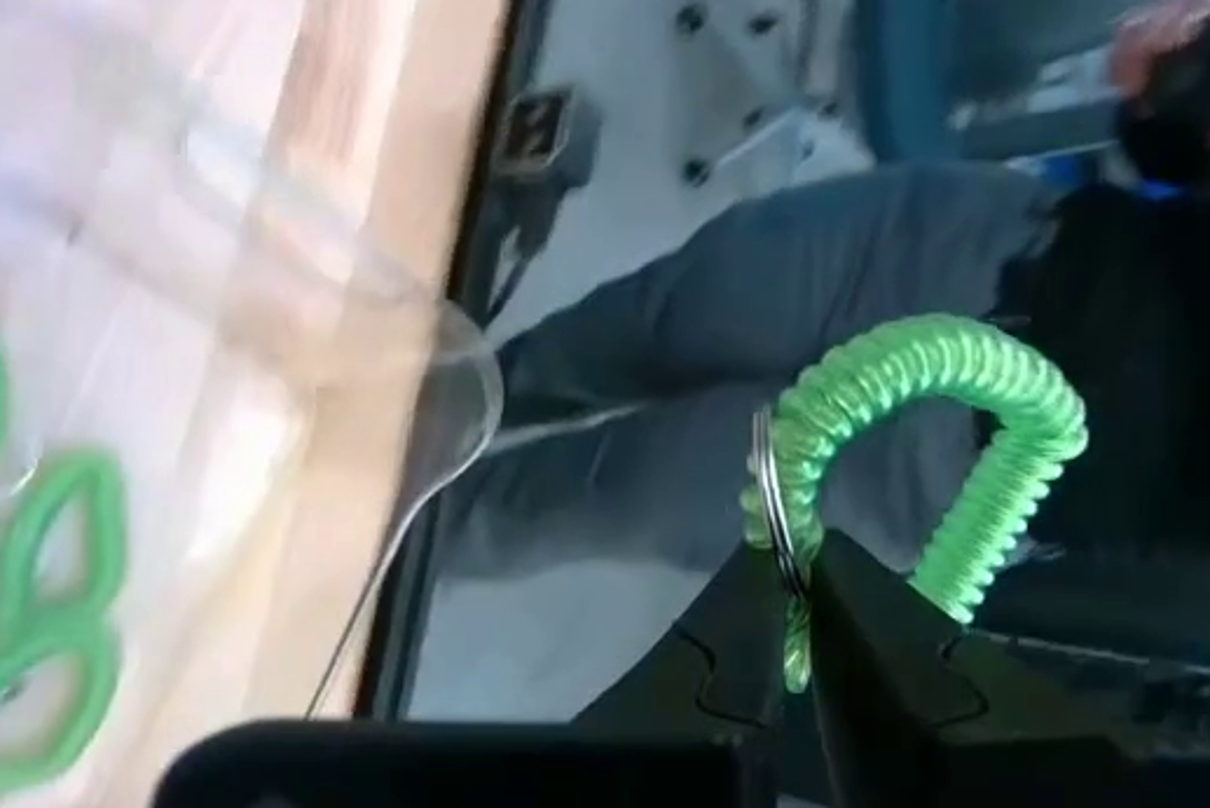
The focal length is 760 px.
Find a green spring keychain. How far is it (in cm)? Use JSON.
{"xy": [12, 631], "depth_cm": 24.1}
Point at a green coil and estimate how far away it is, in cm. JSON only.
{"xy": [937, 354], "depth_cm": 10.6}
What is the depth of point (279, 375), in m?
0.316
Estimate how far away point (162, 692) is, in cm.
28.0
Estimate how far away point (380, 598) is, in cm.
35.5
